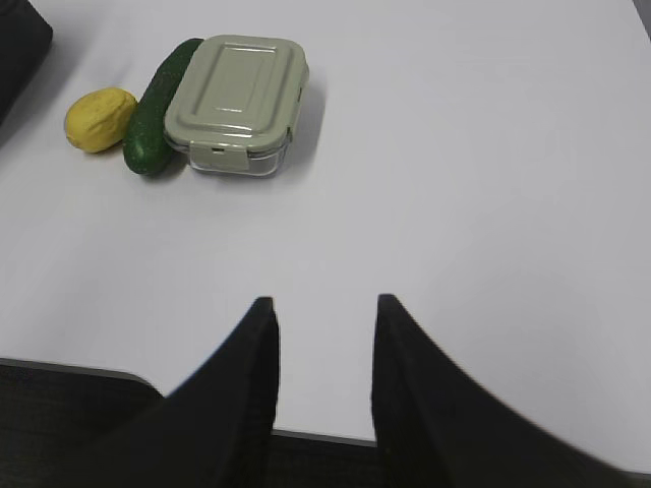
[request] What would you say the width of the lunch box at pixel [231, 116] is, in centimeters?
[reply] 10.7 cm or so.
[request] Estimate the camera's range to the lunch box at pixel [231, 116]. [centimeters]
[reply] About 40.4 cm from the camera.
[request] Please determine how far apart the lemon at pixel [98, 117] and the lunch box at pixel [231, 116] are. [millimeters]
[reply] I'd say 124 mm.
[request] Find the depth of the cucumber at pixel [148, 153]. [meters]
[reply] 0.417 m, roughly.
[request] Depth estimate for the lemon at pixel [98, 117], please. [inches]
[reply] Roughly 17.1 in from the viewpoint.
